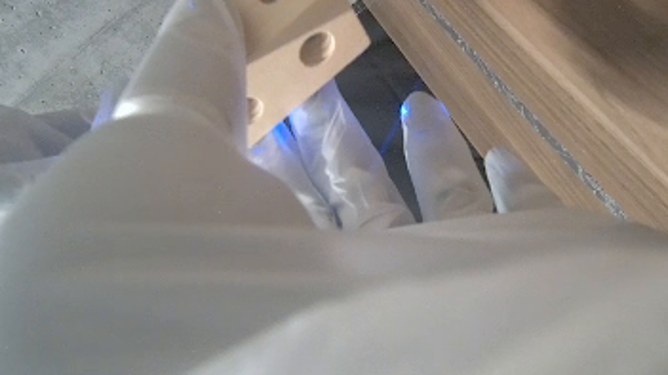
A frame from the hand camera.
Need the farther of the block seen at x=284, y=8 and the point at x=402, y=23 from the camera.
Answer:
point at x=402, y=23
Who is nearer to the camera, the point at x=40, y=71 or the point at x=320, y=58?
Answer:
point at x=320, y=58
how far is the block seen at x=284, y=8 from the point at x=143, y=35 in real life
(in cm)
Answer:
75.3
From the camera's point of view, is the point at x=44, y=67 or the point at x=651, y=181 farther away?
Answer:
point at x=44, y=67
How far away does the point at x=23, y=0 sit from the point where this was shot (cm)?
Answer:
68.5
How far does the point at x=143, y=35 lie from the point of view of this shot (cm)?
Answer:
78.5
